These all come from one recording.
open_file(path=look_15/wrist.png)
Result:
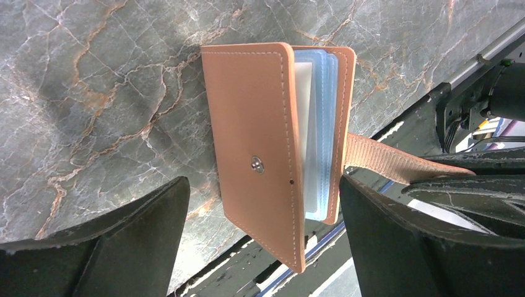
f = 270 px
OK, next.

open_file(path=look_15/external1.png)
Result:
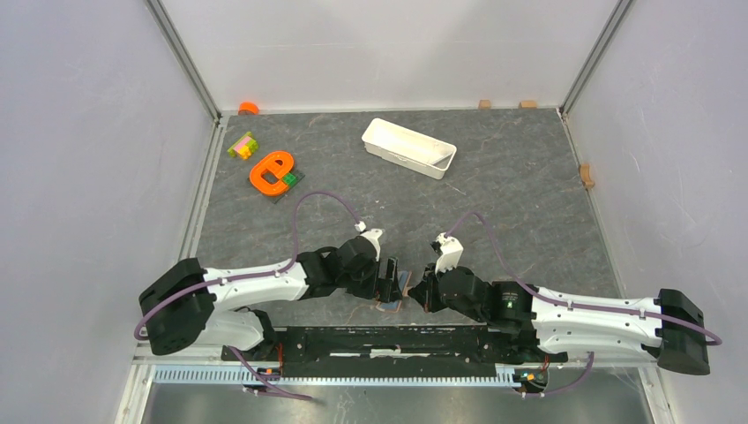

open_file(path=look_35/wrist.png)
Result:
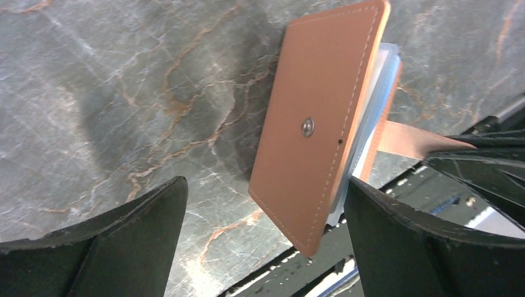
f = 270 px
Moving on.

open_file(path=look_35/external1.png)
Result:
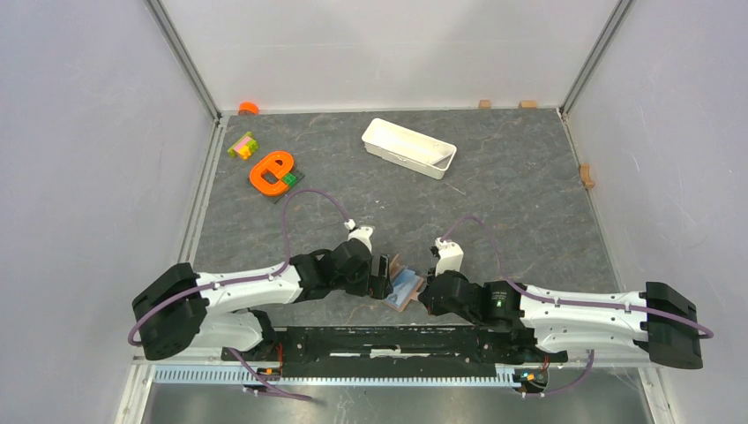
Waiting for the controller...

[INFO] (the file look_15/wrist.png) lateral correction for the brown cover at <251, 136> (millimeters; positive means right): -5
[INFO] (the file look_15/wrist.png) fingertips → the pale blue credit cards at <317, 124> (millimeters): 45
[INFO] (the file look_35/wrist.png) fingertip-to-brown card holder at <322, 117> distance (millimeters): 51
